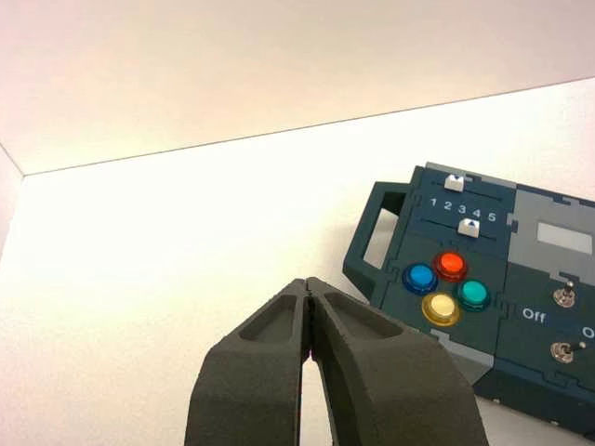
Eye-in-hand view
How far apart, point to point, are pixel 32,303 and pixel 531,212, in inches? -> About 23.0 inches.
How far apart, point to point, are pixel 140,361 and pixel 170,200, in inches? -> About 9.2 inches.
How far apart, point to point, are pixel 0,55 and pixel 32,35, in inches? -> About 2.0 inches.
What depth would a depth sensor at the camera report for pixel 140,361, in inches? -> About 17.0 inches.
Depth estimate for pixel 0,55, please. Give it in inches. -> About 18.9 inches.
What is the distance between the camera and pixel 170,200, in inches? -> About 22.5 inches.
Camera-to-pixel 32,35 range, in inches? -> About 18.6 inches.
